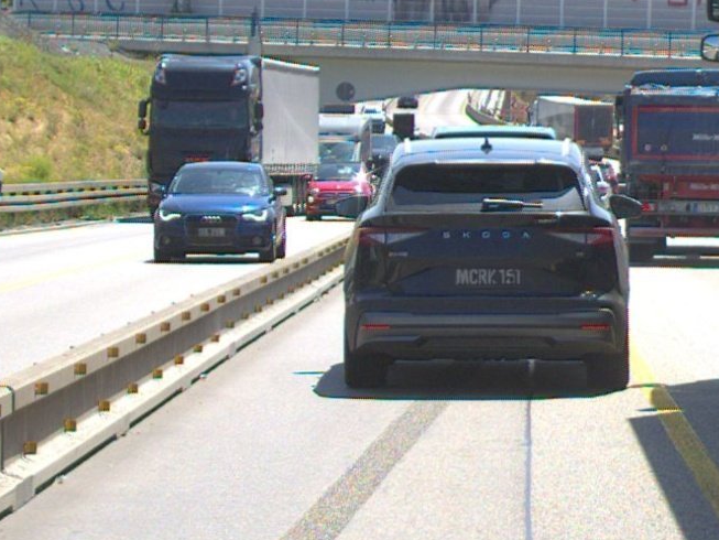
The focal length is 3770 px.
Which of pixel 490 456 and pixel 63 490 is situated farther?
pixel 490 456

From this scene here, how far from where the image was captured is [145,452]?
1931 cm

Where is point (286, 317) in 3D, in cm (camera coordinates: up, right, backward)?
(-38, -58, -3029)

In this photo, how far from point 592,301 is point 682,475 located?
5419mm

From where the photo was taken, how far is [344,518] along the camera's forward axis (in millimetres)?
15454

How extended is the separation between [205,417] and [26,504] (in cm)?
604

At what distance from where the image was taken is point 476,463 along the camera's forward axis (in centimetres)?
1814

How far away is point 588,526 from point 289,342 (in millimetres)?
13999

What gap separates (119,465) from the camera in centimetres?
1793

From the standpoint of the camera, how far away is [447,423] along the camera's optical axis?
2051 cm

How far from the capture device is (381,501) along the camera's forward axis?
16.1 meters

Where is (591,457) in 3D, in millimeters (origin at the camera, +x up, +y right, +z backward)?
(-916, 1143, -18545)

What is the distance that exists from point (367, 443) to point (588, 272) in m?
3.93

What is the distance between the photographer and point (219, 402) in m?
22.3

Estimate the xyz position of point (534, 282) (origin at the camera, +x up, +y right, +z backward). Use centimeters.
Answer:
(-8, 107, -2299)

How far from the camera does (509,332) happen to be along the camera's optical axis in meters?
22.8

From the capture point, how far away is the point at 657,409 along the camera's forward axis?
2198 cm

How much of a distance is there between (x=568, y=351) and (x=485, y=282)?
2.16 feet

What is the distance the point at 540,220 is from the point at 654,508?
7.04 m
